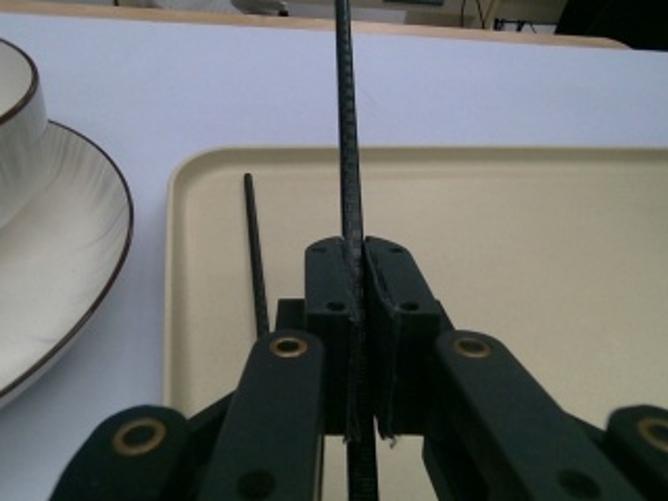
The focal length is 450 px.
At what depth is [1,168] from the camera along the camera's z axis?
141mm

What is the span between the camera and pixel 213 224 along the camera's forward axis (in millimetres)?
217

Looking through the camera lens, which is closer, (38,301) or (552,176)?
(38,301)

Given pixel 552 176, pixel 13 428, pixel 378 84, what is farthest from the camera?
pixel 378 84

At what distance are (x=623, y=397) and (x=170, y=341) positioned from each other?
0.18 meters

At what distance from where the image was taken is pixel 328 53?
1.275ft

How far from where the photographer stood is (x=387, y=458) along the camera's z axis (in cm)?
14.9

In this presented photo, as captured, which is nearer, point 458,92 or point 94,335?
point 94,335

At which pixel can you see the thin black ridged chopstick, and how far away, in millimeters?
(345,134), 129 millimeters

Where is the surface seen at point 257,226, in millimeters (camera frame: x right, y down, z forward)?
(-37, -12, 218)

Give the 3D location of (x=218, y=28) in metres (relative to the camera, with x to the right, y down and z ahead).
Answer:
(-0.102, -0.195, 0.391)

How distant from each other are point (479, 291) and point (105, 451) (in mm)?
191

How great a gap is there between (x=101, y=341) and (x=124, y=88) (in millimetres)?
200

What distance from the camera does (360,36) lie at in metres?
0.43

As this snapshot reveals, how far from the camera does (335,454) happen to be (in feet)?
0.49

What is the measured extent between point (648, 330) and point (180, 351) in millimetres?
209

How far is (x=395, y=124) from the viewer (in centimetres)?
31.9

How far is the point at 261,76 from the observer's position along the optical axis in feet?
1.11
